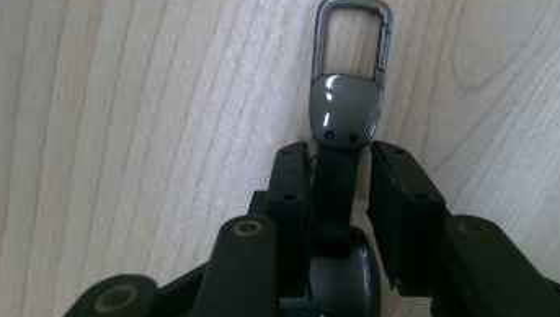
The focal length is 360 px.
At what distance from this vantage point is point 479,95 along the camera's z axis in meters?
0.101

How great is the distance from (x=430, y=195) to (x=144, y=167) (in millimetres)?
91

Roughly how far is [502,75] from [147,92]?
0.107 m

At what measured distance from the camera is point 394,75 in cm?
10.3

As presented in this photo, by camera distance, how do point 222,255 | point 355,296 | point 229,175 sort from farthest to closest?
1. point 229,175
2. point 355,296
3. point 222,255

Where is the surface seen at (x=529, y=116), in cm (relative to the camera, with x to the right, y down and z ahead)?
(7.5, -1.2, 10.0)

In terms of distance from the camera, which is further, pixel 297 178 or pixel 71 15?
pixel 71 15

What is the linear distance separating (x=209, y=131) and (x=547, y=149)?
0.105 meters

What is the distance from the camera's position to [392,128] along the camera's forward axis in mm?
107

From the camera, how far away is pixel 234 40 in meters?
0.106

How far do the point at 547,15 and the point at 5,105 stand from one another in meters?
0.168

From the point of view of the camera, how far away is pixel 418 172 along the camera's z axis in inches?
3.06

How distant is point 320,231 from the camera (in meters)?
0.094

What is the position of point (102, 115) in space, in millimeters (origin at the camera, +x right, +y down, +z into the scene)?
(-57, -14, 118)

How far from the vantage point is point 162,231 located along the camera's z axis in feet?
0.414

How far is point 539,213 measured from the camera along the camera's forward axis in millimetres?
107

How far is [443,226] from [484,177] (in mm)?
49

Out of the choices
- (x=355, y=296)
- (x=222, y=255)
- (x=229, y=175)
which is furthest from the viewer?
(x=229, y=175)

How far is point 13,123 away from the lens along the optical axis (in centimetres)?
12.3

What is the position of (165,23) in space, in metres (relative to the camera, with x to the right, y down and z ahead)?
(-0.034, -0.040, 0.108)

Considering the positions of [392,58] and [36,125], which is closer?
[392,58]

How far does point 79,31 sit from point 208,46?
0.040 meters

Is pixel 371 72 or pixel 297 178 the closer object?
pixel 297 178
